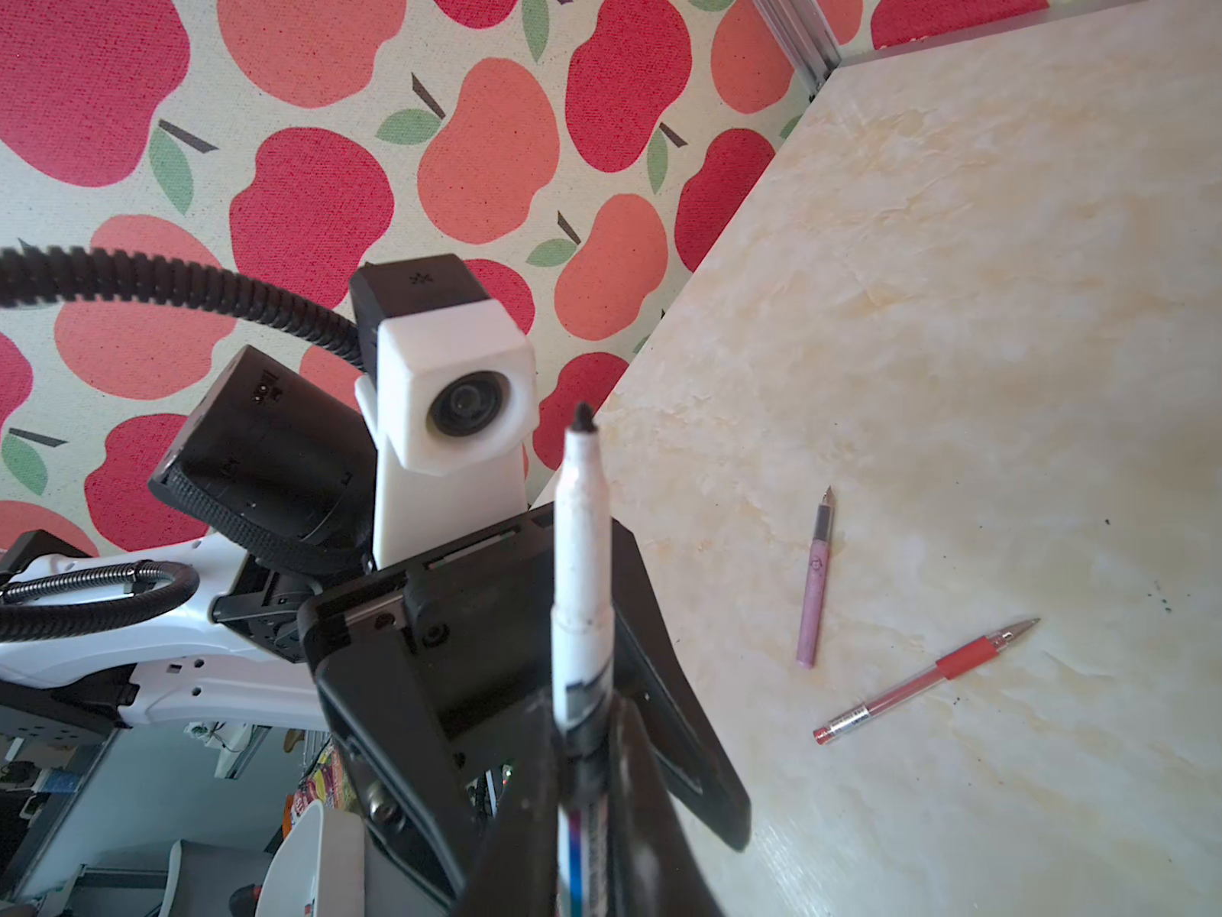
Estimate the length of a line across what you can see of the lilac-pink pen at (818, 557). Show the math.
True span ~ 12.2 cm
Edge pixels: (804, 667), (828, 488)
Span in pixels = sqrt((828 - 804)**2 + (667 - 488)**2) = 181 px
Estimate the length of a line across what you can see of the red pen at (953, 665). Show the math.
True span ~ 13.8 cm
Edge pixels: (815, 739), (1039, 620)
Span in pixels = sqrt((1039 - 815)**2 + (739 - 620)**2) = 254 px
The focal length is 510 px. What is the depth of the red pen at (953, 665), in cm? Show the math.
Distance = focal length * true span / span in pixels = 510 * 13.8 / 254 = 27.7 cm
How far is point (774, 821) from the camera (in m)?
0.325
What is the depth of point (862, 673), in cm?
32.3
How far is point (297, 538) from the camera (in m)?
0.197
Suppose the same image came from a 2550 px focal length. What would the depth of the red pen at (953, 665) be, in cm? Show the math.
Distance = focal length * true span / span in pixels = 2550 * 13.8 / 254 = 138.5 cm
